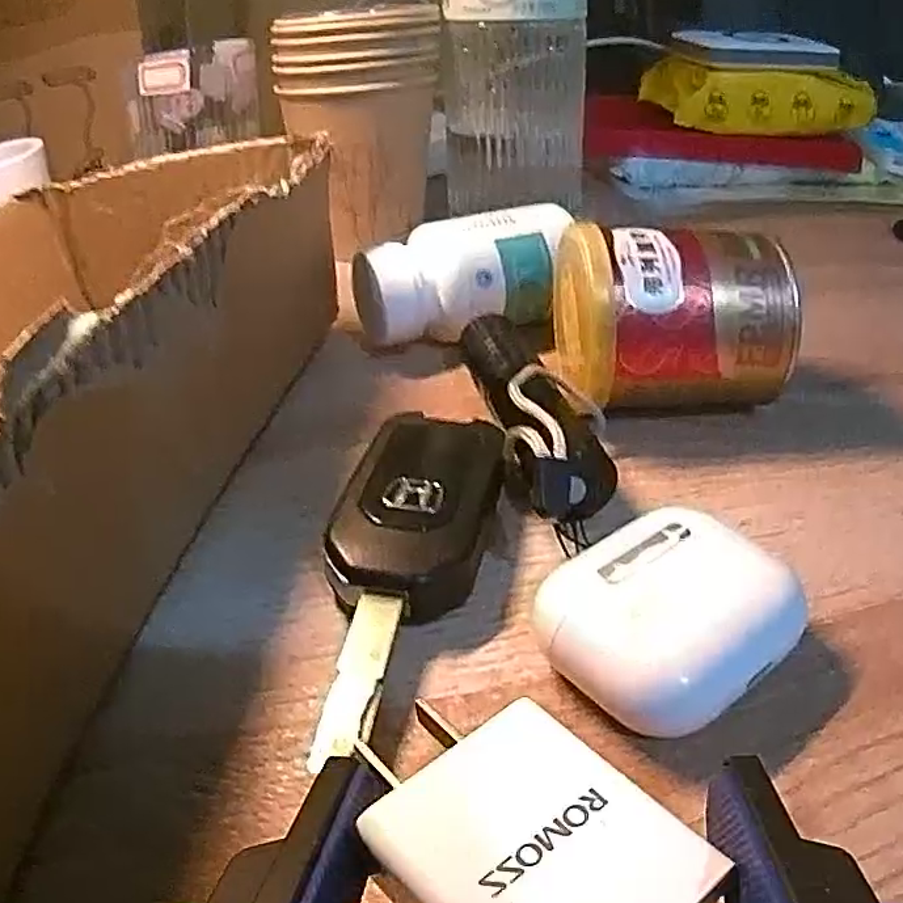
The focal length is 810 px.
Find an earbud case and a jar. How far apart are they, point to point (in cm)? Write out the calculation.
Earbud case: pixel (671, 621), depth: about 14.9 cm
Jar: pixel (695, 313), depth: about 20.7 cm
Difference in the image plane: about 7.9 cm
Depth difference = 20.7 - 14.9 = 5.8 cm
Distance = sqrt(difference in the image plane^2 + depth difference^2) = sqrt(7.9^2 + 5.8^2) = 9.8 cm
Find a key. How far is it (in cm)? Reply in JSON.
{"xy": [408, 522], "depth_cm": 17.6}
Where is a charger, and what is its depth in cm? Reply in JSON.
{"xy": [552, 870], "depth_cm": 9.8}
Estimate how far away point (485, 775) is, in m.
0.107
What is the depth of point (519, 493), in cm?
21.0
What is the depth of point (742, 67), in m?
0.389
